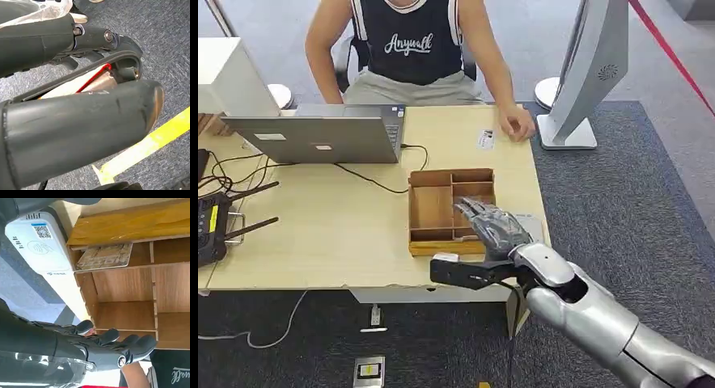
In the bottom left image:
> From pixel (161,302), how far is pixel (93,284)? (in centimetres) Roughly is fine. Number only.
12
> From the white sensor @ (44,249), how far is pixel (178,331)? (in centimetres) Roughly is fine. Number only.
25
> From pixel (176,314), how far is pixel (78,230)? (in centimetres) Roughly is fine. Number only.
21
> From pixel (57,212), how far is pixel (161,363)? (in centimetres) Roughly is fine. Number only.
88
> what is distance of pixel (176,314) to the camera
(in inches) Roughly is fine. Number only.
11
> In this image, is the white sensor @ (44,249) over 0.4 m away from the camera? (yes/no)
No
